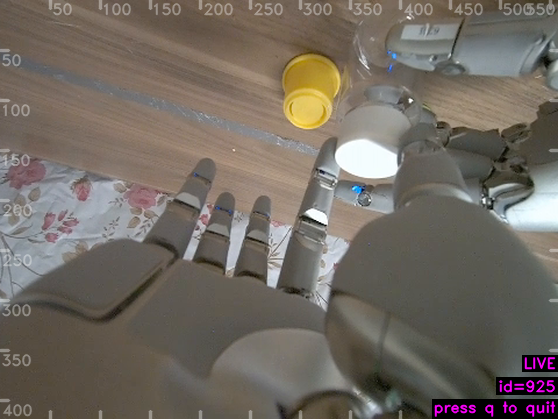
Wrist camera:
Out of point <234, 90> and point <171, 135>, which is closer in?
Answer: point <234, 90>
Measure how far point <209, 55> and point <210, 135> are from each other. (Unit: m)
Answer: roughly 0.113m
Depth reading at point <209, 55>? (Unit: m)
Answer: roughly 0.242m
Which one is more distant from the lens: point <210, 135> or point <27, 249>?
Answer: point <27, 249>
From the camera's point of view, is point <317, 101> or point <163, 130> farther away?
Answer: point <163, 130>
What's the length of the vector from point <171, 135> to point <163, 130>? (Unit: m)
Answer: roughly 0.011m
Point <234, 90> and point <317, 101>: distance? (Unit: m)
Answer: roughly 0.098m
